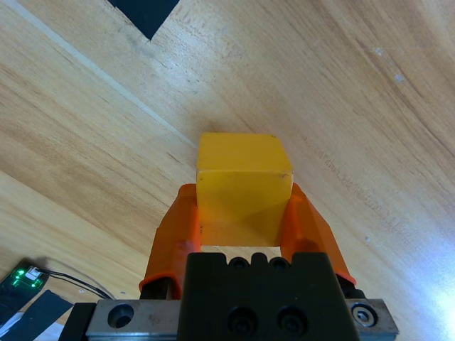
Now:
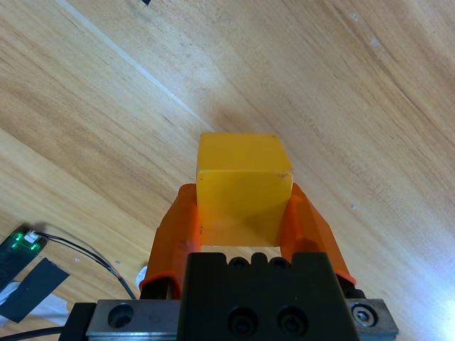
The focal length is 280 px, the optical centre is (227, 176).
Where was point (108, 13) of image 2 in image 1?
[107, 49]
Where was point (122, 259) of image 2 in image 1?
[127, 290]
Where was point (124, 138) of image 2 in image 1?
[127, 175]
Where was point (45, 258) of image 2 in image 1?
[48, 290]
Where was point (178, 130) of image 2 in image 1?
[184, 167]
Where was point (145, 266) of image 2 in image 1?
hidden
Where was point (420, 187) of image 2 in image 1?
[438, 219]
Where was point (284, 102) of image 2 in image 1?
[298, 139]
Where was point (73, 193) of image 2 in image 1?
[75, 229]
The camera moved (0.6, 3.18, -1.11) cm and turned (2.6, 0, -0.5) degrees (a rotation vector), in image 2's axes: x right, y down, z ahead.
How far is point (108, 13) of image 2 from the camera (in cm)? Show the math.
In image 1: (107, 49)
Lens distortion: small
With the camera's turn undone = (107, 49) rotated by (-2.6, 0, 0.5) degrees = (110, 63)
Parallax in y = 63 − 13 = 50 px
Pixels from centre = 63 − 176 = -113 px
Depth = (focal length × move down − pixels from centre × move ahead) ÷ parallax = (280 × 3.18 − (-113) × (-1.11)) ÷ 50 = (890.4 − 125.43) ÷ 50 = 764.97 ÷ 50 = 15.3 cm
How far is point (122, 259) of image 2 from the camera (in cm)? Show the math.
In image 1: (127, 290)
Lens distortion: small
With the camera's turn undone = (127, 290) rotated by (-2.6, 0, 0.5) degrees = (124, 304)
Parallax in y = 304 − 259 = 45 px
Pixels from centre = 304 − 176 = 128 px
Depth = (focal length × move down − pixels from centre × move ahead) ÷ parallax = (280 × 3.18 − 128 × (-1.11)) ÷ 45 = (890.4 − (-142.08)) ÷ 45 = 1032.48 ÷ 45 = 22.9 cm
